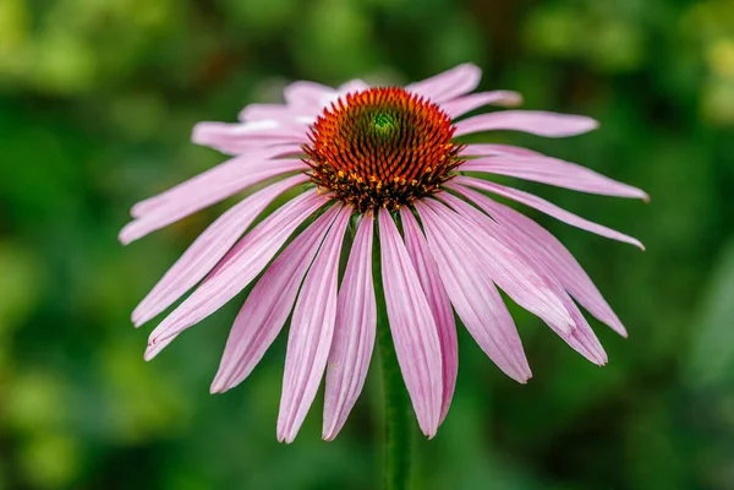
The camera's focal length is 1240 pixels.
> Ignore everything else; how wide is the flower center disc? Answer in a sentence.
The flower center disc measures 31 millimeters across.
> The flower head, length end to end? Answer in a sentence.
The length of the flower head is about 98 millimeters.
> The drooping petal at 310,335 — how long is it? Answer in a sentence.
Tip to tip, the drooping petal at 310,335 measures about 41 millimeters.
